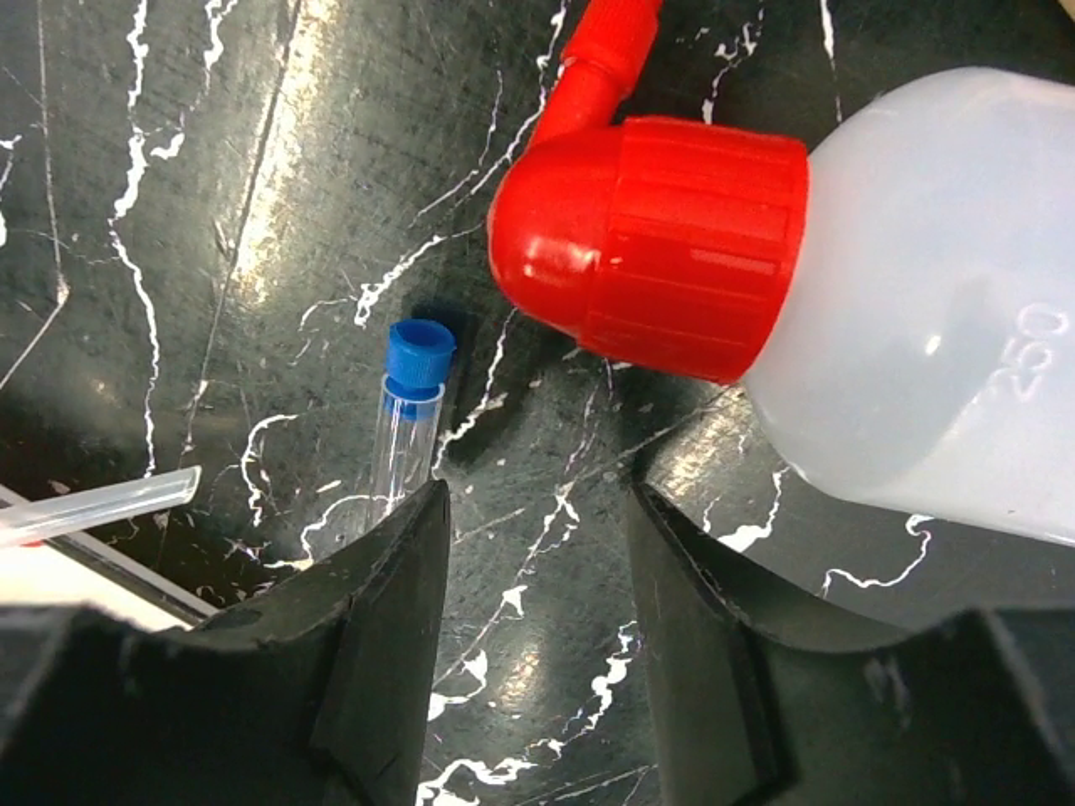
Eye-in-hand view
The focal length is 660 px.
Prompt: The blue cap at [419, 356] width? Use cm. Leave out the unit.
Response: 1.2

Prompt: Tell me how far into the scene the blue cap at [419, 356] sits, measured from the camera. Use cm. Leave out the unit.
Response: 12.6

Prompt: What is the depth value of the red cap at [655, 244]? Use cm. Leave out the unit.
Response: 7.8

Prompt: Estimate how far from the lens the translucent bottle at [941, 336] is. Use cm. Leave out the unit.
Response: 7.5

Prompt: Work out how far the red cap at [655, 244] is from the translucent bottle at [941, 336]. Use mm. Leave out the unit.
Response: 34

